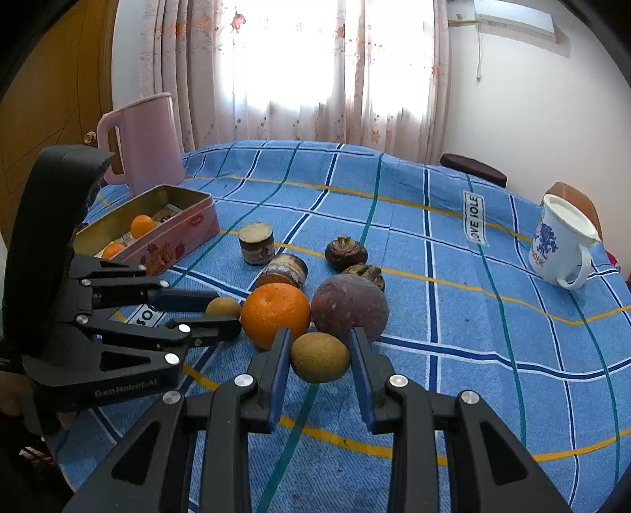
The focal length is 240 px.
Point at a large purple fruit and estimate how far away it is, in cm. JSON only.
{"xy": [347, 302], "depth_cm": 13.7}
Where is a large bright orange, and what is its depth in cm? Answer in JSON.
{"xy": [277, 305], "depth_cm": 14.6}
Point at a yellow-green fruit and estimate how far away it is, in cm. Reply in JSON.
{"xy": [320, 358], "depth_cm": 10.3}
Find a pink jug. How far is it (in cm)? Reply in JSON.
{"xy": [148, 136], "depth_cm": 33.3}
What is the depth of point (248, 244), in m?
0.212
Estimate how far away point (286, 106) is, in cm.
105.5
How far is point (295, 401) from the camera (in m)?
0.130
